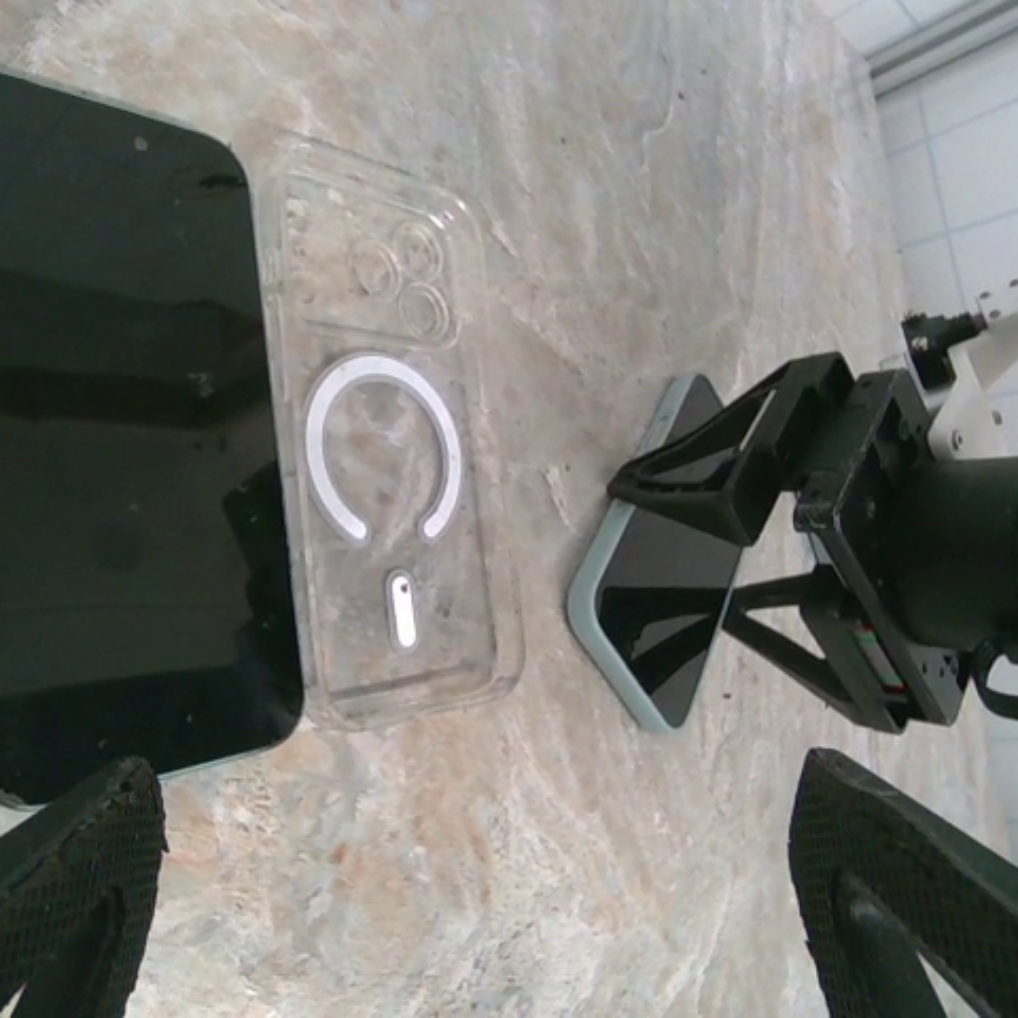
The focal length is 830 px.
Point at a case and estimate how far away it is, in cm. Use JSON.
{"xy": [372, 253], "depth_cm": 24.6}
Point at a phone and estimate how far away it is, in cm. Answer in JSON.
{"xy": [121, 603], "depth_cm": 17.0}
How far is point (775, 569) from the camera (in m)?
0.403
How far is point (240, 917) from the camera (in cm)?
18.5
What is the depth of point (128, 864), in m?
0.086
